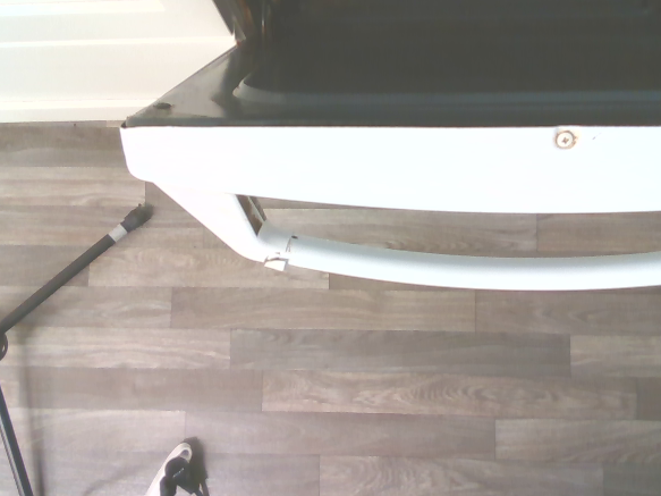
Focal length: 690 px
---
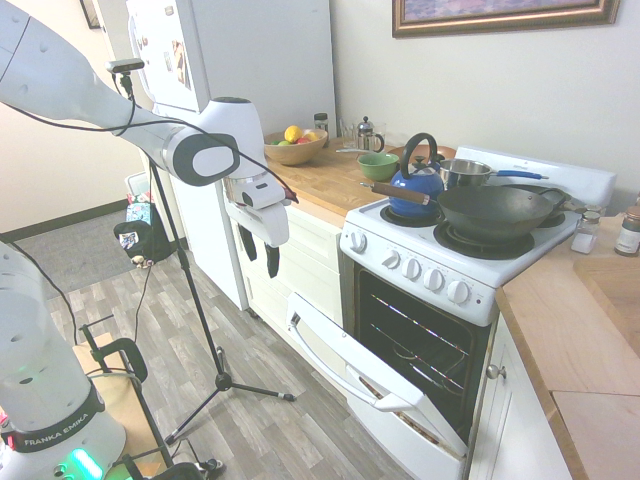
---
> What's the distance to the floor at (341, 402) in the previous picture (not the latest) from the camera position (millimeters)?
1079
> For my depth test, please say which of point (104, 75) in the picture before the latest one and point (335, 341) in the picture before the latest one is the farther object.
point (335, 341) in the picture before the latest one
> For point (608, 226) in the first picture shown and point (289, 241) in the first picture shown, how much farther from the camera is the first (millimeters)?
657
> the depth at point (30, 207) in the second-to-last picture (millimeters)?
1132
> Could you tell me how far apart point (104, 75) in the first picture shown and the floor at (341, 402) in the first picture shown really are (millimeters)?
586
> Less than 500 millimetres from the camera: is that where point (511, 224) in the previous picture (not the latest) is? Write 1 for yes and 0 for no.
0
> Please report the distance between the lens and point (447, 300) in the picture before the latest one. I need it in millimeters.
1079
